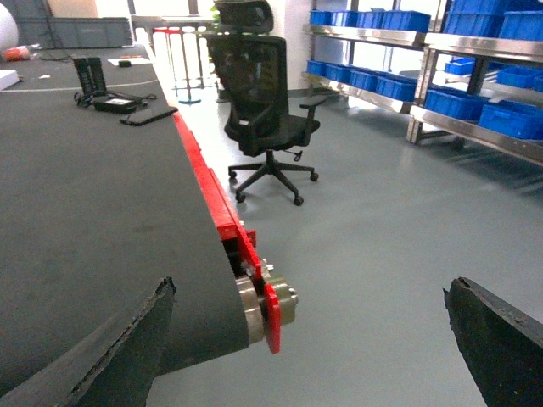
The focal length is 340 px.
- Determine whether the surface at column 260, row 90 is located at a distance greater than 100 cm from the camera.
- yes
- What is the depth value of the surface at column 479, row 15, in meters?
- Depth: 2.238 m.
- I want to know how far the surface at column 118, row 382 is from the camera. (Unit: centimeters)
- Its depth is about 7.2 cm.
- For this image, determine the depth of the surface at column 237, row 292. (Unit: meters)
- Maybe 0.417 m.
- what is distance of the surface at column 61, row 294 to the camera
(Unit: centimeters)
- It's roughly 40.2 cm from the lens.
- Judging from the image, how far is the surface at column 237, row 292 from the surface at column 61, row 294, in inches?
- Straight line: 8.1 in.
